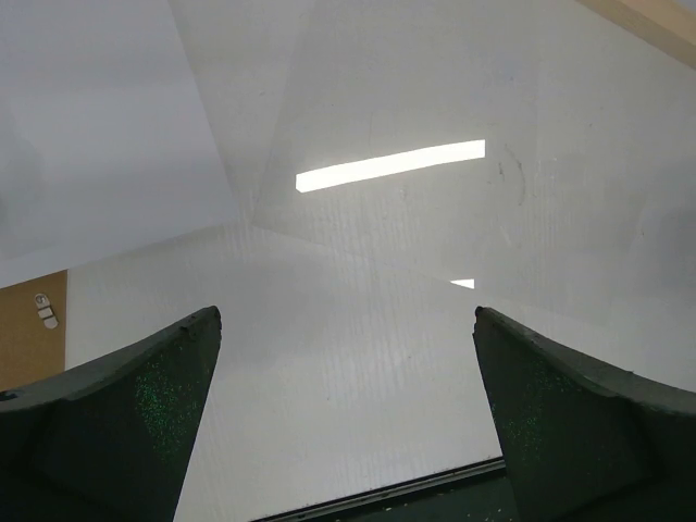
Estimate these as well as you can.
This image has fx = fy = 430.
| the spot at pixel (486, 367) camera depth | 13.7 centimeters |
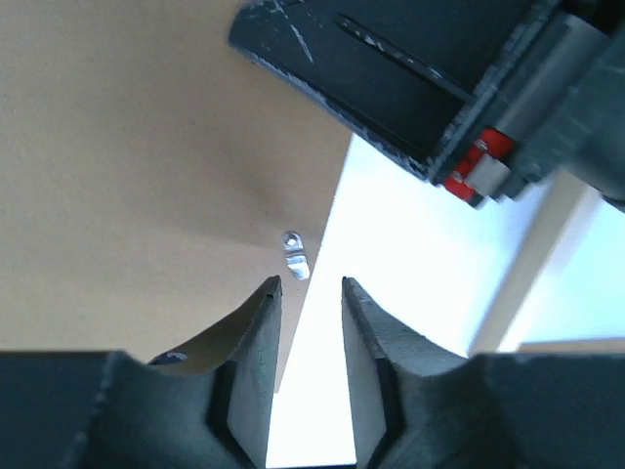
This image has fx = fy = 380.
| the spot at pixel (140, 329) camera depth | 21.1 centimeters |
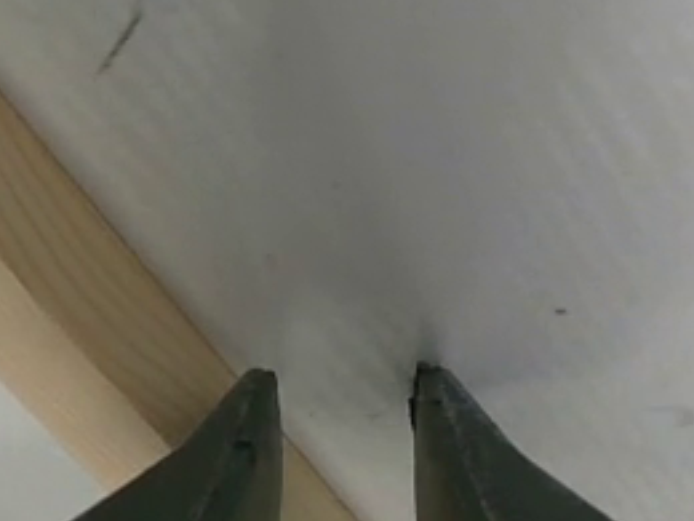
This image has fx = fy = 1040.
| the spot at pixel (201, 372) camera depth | 15.4 centimeters |
